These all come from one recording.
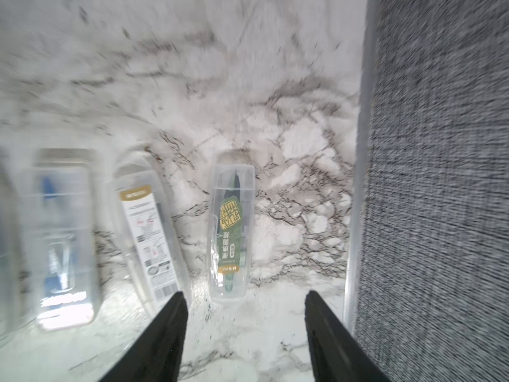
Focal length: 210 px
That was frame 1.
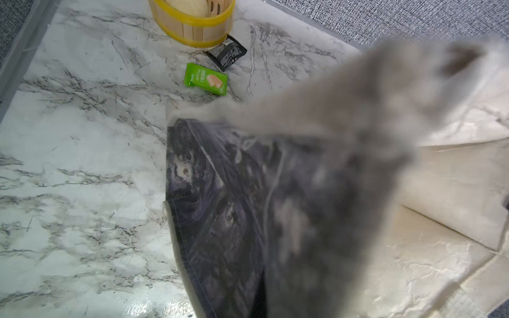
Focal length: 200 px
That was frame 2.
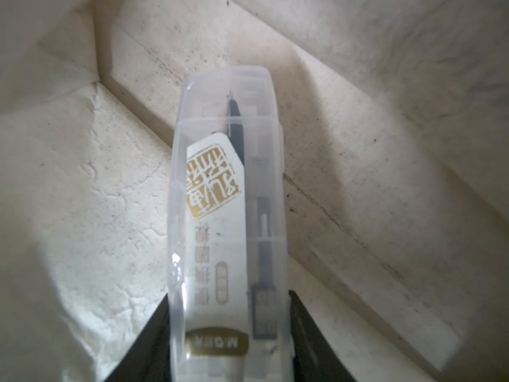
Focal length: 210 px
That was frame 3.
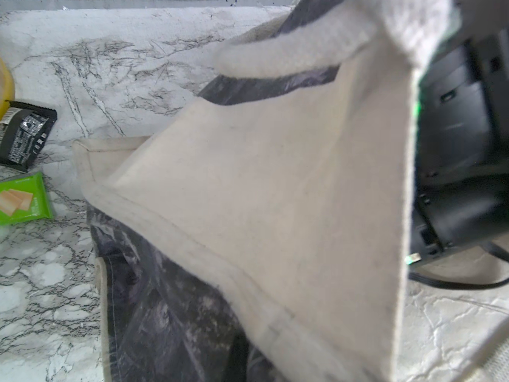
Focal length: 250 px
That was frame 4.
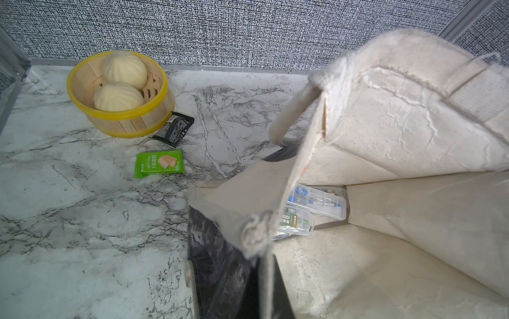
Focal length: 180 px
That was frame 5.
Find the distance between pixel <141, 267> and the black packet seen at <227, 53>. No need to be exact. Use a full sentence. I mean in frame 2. Pixel <141, 267> and the black packet seen at <227, 53> sit about 39 cm from each other.
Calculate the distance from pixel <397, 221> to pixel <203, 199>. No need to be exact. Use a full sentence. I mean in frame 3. The distance of pixel <397, 221> from pixel <203, 199> is about 11 cm.
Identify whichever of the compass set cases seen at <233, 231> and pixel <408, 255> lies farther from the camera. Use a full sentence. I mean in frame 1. Of the compass set cases seen at <233, 231> and pixel <408, 255>, the one farther from the camera is pixel <408, 255>.
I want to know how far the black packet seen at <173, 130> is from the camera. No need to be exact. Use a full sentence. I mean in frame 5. Along the camera's viewing axis, the black packet seen at <173, 130> is 36 cm out.
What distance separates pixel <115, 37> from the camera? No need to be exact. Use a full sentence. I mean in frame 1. The depth of pixel <115, 37> is 16 cm.
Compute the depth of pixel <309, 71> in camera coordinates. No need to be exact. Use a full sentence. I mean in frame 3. Relative to the camera, pixel <309, 71> sits at a depth of 12 cm.
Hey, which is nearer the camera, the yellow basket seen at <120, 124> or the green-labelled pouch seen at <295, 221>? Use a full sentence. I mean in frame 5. The yellow basket seen at <120, 124> and the green-labelled pouch seen at <295, 221> differ in depth, and the closer of them is the green-labelled pouch.
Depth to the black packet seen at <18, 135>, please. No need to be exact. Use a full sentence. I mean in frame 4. The black packet seen at <18, 135> appears at a camera distance of 26 cm.
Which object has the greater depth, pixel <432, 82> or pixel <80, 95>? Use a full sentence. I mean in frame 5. Ranking pixel <432, 82> and pixel <80, 95> by depth, the farther comes out as pixel <80, 95>.
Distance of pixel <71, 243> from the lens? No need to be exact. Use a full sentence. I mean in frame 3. Looking through the camera, pixel <71, 243> is about 12 cm away.
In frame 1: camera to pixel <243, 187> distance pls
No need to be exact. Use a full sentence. In camera coordinates, pixel <243, 187> has a depth of 22 cm.
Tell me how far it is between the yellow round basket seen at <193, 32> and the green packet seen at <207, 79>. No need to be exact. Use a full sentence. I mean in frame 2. Between the yellow round basket seen at <193, 32> and the green packet seen at <207, 79>, the distance is 8 cm.
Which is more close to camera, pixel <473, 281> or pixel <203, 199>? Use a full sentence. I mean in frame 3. Between pixel <473, 281> and pixel <203, 199>, the one more in the foreground is pixel <203, 199>.
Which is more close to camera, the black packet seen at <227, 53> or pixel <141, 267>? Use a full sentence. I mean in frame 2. Depth-wise, of the black packet seen at <227, 53> and pixel <141, 267>, the nearer is pixel <141, 267>.
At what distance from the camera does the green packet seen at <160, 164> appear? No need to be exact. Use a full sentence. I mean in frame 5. The green packet seen at <160, 164> is at a depth of 33 cm.
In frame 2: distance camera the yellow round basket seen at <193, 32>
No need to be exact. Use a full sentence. Along the camera's viewing axis, the yellow round basket seen at <193, 32> is 38 cm out.
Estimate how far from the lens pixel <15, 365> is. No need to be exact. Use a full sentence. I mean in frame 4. Pixel <15, 365> appears at a camera distance of 21 cm.
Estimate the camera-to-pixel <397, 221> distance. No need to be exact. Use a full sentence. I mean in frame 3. Looking through the camera, pixel <397, 221> is about 13 cm away.
